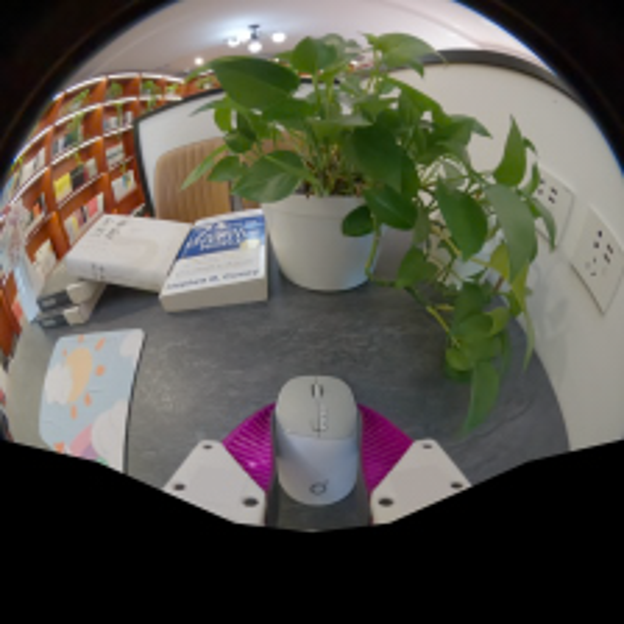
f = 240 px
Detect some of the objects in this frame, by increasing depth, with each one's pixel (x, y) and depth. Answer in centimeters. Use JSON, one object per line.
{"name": "white book", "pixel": [126, 252], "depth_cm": 27.0}
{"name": "blue and white book", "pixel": [224, 257], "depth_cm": 29.9}
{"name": "wooden chair", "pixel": [207, 196], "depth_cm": 99.3}

